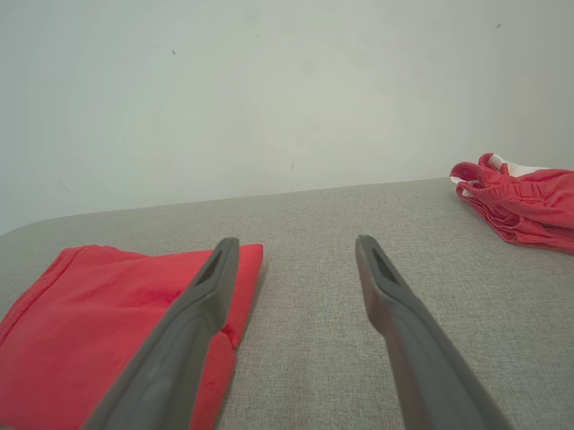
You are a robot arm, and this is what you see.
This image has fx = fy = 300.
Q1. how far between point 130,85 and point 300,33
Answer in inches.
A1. 14.2 in

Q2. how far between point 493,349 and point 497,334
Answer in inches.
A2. 0.6 in

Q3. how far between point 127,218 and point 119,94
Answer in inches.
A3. 12.5 in

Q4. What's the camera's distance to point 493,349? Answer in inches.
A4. 6.9 in

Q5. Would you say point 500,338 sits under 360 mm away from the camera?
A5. Yes

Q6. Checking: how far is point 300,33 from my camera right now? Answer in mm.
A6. 543 mm

